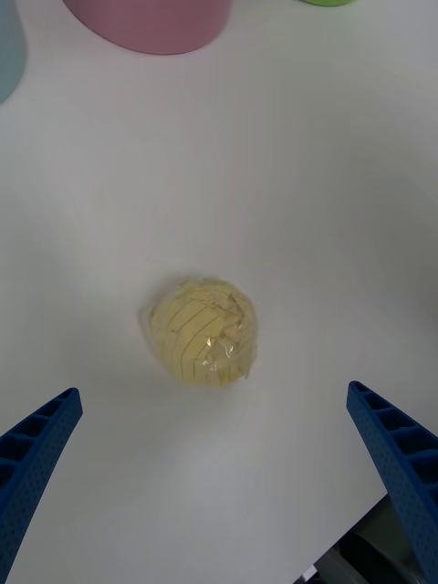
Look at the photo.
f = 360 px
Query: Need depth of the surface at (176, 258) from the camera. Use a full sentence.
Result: In camera coordinates, the surface at (176, 258) has a depth of 26 cm.
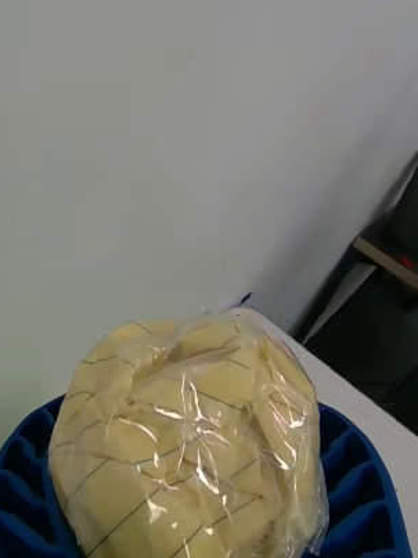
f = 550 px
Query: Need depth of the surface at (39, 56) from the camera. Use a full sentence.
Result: In camera coordinates, the surface at (39, 56) has a depth of 22 cm.
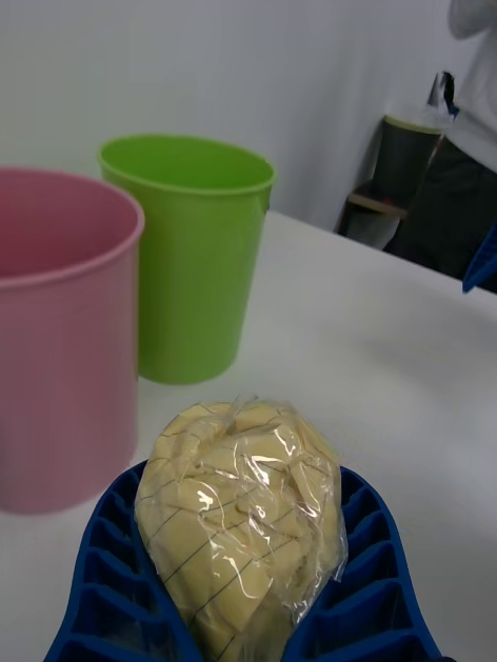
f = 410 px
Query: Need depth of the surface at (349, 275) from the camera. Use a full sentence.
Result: In camera coordinates, the surface at (349, 275) has a depth of 72 cm.
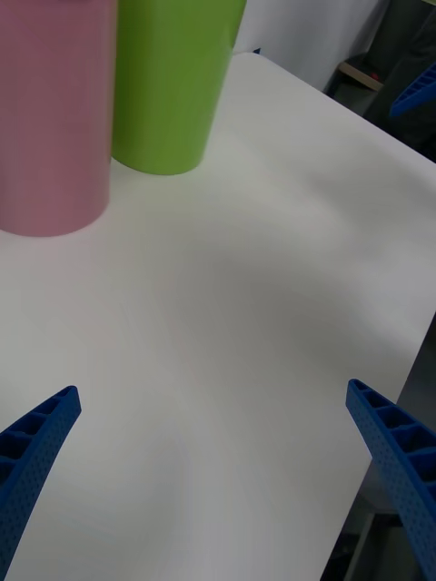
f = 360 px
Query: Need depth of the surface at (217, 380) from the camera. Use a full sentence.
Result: In camera coordinates, the surface at (217, 380) has a depth of 34 cm.
